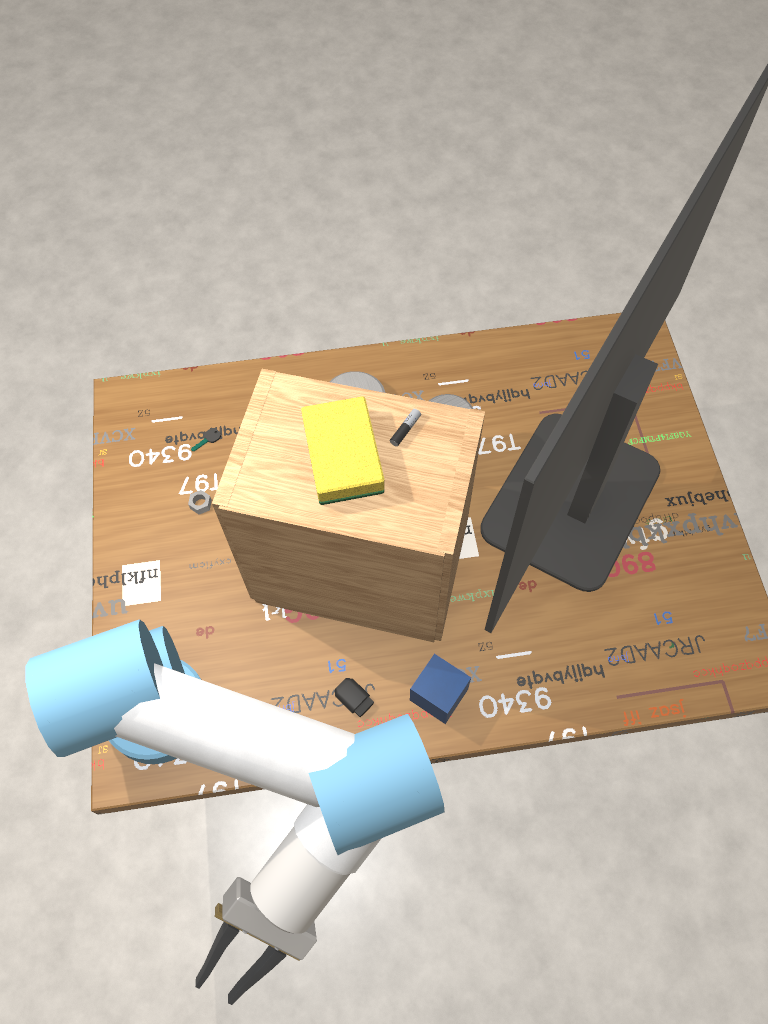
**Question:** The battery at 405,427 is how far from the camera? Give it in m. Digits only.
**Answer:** 0.879

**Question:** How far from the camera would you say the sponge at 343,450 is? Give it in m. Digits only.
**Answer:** 0.848

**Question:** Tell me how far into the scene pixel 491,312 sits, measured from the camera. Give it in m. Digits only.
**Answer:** 2.041

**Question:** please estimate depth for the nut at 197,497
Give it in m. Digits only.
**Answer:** 1.136

